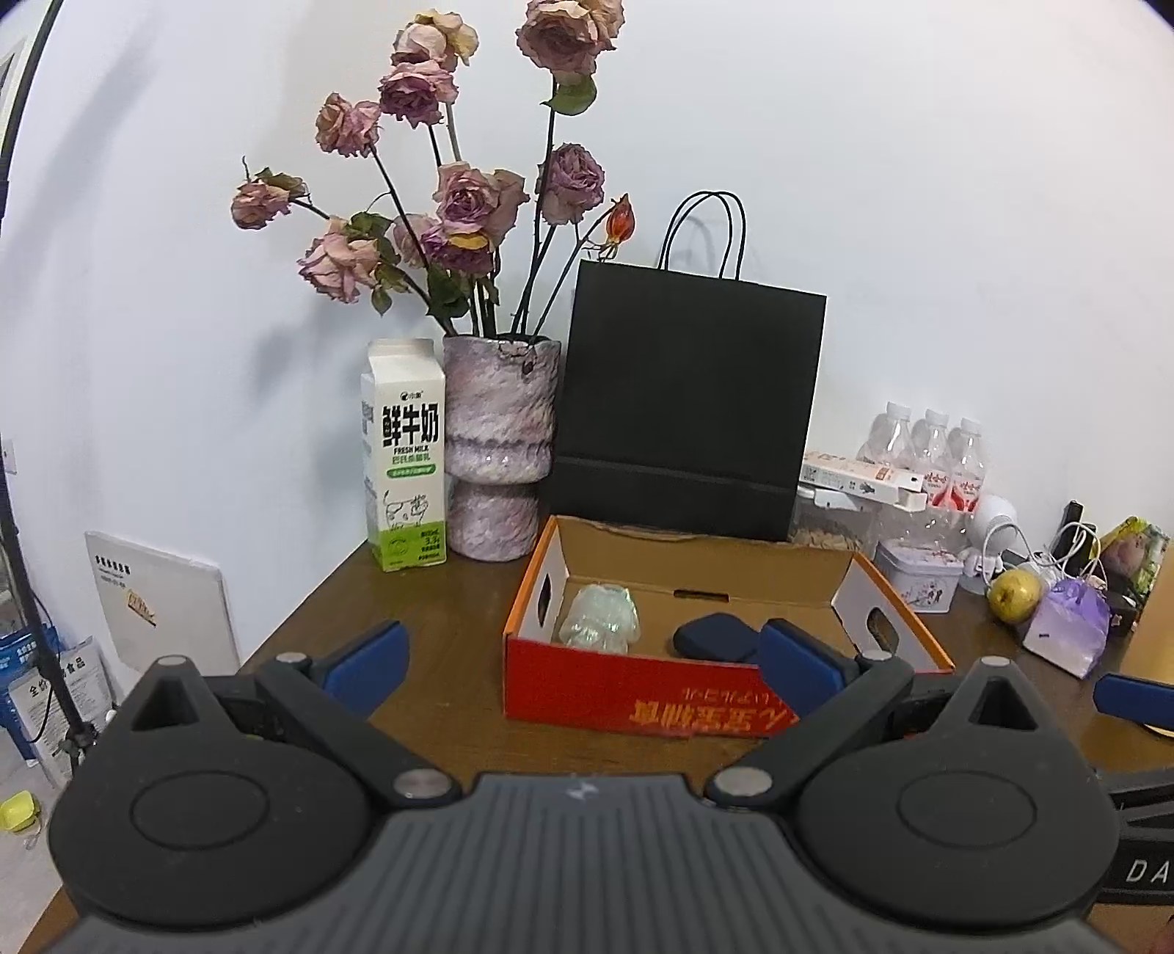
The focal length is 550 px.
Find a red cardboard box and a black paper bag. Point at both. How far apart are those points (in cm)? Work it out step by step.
Red cardboard box: at (833, 594), depth ≈ 54.8 cm
Black paper bag: at (690, 376), depth ≈ 52.4 cm
Offset across the image ≈ 28.2 cm
Depth offset = 54.8 - 52.4 = 2.4 cm
Distance = √(offset across the image² + depth offset²) = √(28.2² + 2.4²) = 28.3 cm
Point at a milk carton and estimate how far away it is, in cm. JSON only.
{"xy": [401, 379], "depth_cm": 49.6}
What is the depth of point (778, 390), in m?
0.512
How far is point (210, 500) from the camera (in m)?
0.728
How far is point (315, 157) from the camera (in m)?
0.571
